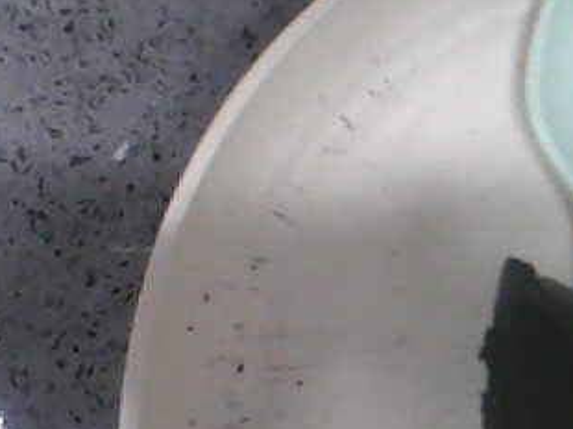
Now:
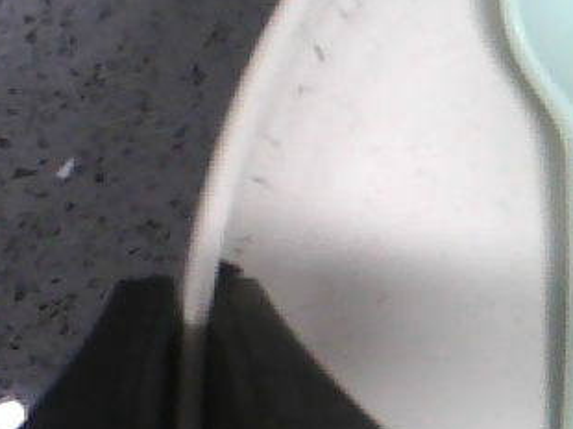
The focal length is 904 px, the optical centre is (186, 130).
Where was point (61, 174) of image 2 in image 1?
[117, 157]
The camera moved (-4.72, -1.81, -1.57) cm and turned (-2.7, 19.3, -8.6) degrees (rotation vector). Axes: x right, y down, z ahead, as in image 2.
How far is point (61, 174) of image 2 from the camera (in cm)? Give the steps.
In image 1: (117, 157)
Lens distortion: small
With the camera's turn undone = (117, 157) rotated by (2.7, -19.3, 8.6) degrees = (-209, 79)
Disparity in x = -209 - 61 = -270 px
Pixels from centre = -209 - 186 = -395 px
Depth = (focal length × move right - pixels from centre × move ahead) / disparity = (904 × (-4.72) - (-395) × (-1.57)) / (-270) = (-4266.88 - 620.15) / (-270) = -4887.03 / (-270) = 18.1 cm
